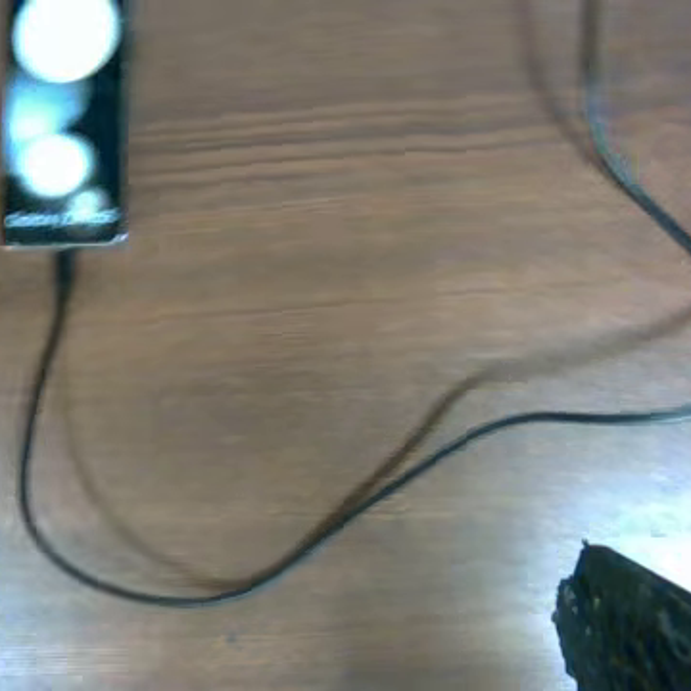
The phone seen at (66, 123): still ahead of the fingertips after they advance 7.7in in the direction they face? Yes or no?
yes

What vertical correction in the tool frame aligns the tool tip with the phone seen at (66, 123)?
up by 1.6in

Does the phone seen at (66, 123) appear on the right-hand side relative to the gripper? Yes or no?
no

